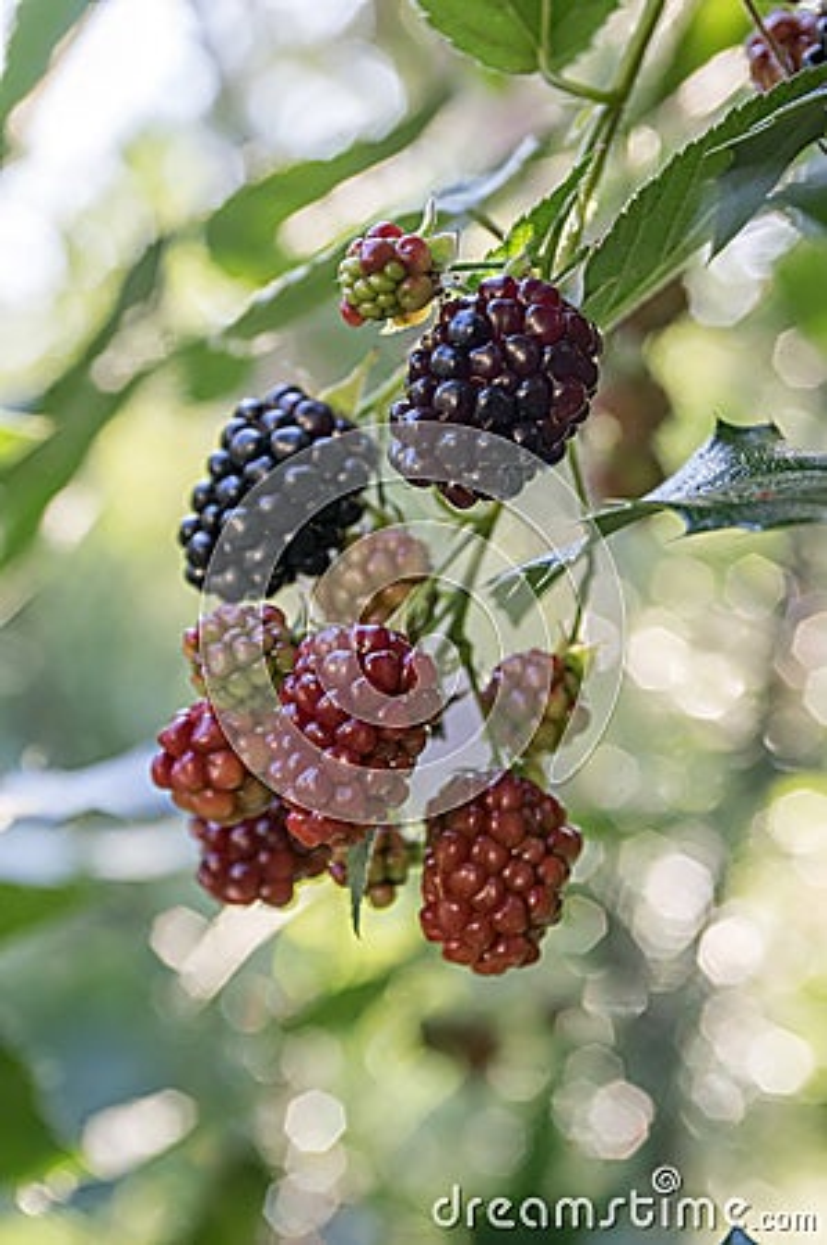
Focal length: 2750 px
Where along the depth axis is the green leaf at (291, 195), counting from the camera? Answer: ~37.1 centimetres.
How far off is the berry stem at (590, 551) from whoever took this picture? Answer: ~27.0 centimetres.
Is the separation between the ripe black blackberry at (493, 391) and the camera under 10 centimetres? Answer: No.
the camera and the spot at (383, 787) more than 60 centimetres apart? Answer: No.
Give me the depth of the spot at (338, 51). Answer: ~55.3 centimetres.
